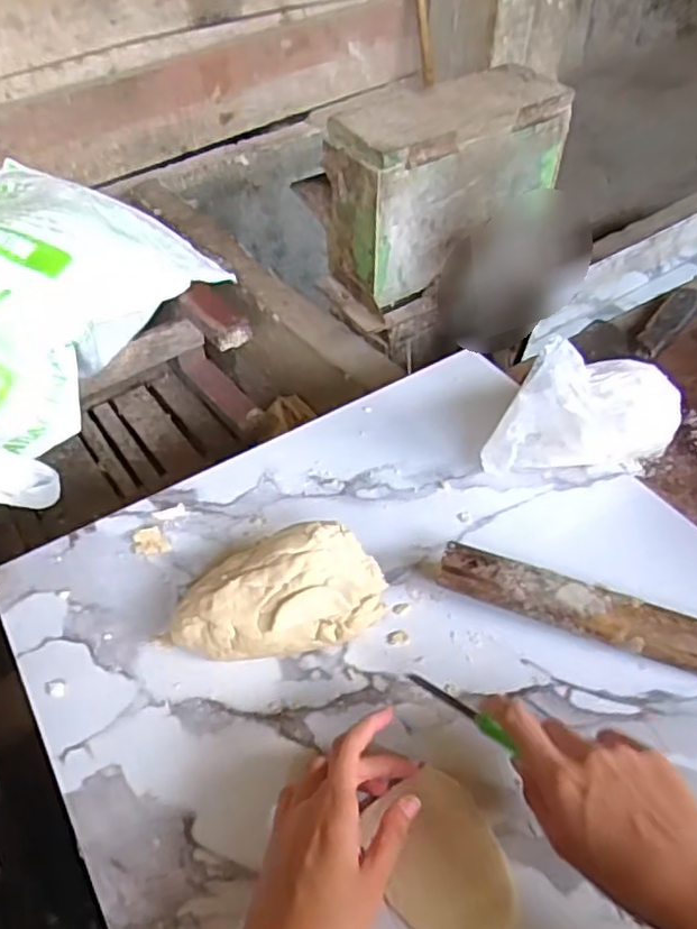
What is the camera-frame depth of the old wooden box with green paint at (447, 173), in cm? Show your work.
Opposite edges: (333, 272), (568, 86)
Real size parallel to the image plane ≈ 44.5 cm
Size in the image = √((568 − 333)² + (272 − 86)²) = 300 px
Focal length ≈ 720 px
Distance from the camera = focal length × real size / size in the image = 720 × 44.5 / 300 = 106.8 cm
